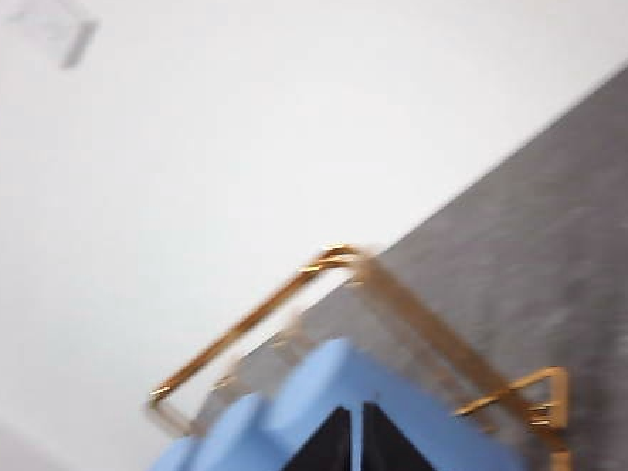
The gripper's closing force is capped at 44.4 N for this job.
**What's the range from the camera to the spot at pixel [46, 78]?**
~922 mm

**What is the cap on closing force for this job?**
44.4 N

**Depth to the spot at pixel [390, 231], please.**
~847 mm

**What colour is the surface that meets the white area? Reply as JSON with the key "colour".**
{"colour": "grey"}

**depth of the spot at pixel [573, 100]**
~678 mm

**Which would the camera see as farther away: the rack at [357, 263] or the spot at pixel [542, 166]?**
The spot at pixel [542, 166]

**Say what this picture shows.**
A tilted, blurry close-up shows a shiny metal wire frame around a smooth object with rounded edges, with dark gripper tips at the bottom.

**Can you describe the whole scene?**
The view is tilted and blurred, with a plain pale area on one side and a darker flat surface on the other. A metallic wire frame and a smooth, rounded object are in front, close to the dark tips of a gripper. A small, indistinct item is also visible against the pale area.

